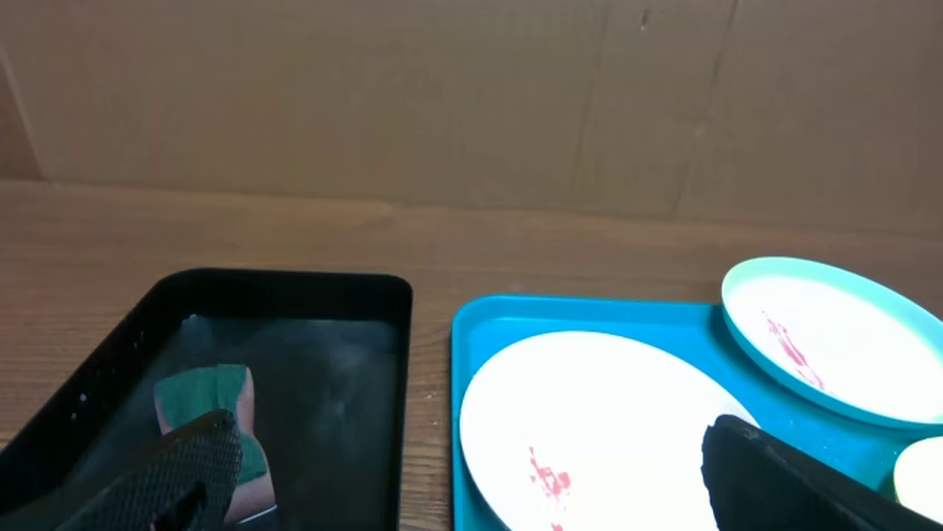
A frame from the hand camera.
Operator: Need to align with the tray at (856, 447): what's my horizontal and vertical correction? Use centimeters. Answer in JSON. Count right and up as positive.
Robot: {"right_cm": 25.4, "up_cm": -17.4}
Operator: How far is the tray at (856, 447) beyond where the jaws currently end, along the gripper axis? Use centimeters. Answer in JSON.
Robot: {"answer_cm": 15.9}
Operator: Give the horizontal offset in the image from the fingertips to the white plate at (591, 410). Use centimeters. Answer in JSON. Count right as positive.
Robot: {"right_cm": 7.8}
Operator: From this vantage point, how far off is the white plate at (591, 410)? Use centimeters. Answer in JSON.
Robot: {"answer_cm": 31.9}
